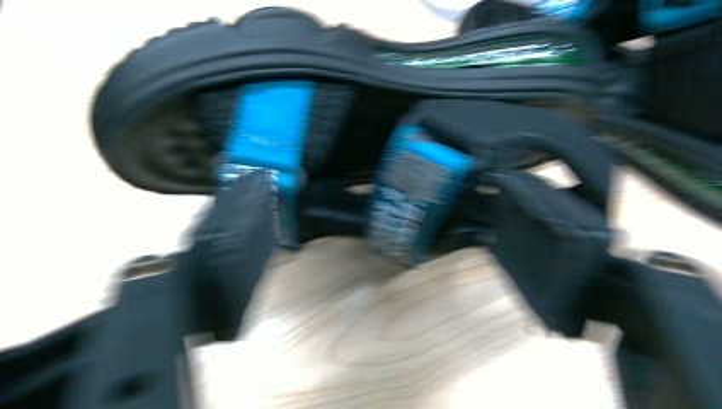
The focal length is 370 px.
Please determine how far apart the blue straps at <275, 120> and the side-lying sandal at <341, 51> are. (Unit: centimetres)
2 cm
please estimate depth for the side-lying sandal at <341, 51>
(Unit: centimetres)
9 cm
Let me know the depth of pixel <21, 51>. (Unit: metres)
0.24 m
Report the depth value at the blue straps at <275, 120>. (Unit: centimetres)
9 cm
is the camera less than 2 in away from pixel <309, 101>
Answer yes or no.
no
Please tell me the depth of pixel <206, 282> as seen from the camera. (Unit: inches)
3 in
